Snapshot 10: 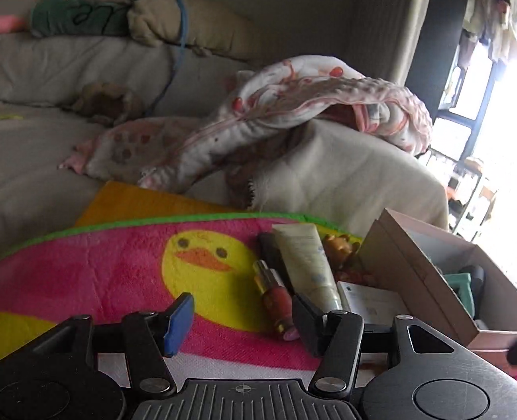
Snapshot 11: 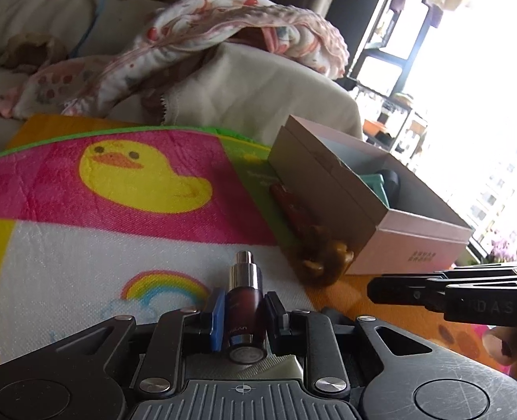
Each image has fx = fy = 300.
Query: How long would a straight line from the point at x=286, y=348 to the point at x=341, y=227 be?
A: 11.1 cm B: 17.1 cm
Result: B: 17.1 cm
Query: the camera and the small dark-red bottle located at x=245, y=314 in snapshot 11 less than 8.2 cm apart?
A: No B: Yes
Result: A: No
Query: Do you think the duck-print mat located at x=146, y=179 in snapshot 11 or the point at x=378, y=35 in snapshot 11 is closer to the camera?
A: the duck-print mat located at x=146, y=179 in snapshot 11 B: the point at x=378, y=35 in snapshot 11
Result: A: the duck-print mat located at x=146, y=179 in snapshot 11
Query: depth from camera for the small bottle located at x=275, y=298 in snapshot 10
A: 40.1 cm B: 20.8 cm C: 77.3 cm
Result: B: 20.8 cm
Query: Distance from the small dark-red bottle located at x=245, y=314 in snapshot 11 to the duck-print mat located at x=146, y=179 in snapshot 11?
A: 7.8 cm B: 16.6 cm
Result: B: 16.6 cm
